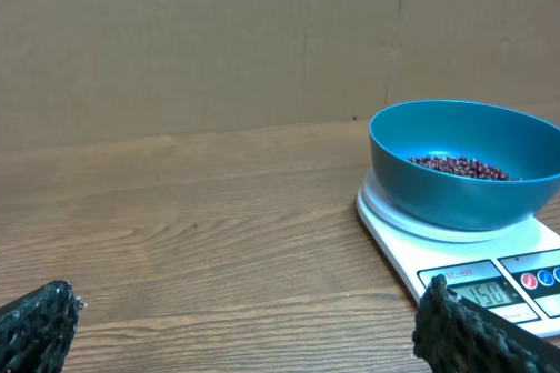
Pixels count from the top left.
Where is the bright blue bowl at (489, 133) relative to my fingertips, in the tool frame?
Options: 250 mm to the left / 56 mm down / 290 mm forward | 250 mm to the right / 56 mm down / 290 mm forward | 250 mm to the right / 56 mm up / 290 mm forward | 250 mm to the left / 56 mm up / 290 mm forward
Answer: 250 mm to the right / 56 mm down / 290 mm forward
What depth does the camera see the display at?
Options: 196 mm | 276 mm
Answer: 276 mm
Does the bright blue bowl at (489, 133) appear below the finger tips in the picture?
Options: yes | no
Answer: no
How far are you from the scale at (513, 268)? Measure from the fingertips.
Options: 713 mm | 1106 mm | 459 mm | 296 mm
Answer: 296 mm
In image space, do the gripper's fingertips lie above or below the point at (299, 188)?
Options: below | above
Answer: below
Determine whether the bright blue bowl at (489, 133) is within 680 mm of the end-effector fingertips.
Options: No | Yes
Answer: Yes
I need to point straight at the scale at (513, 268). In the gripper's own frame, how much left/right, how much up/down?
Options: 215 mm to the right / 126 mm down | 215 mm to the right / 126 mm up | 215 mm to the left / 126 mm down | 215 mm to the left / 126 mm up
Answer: 215 mm to the right / 126 mm down
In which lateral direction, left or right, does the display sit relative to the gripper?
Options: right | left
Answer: right
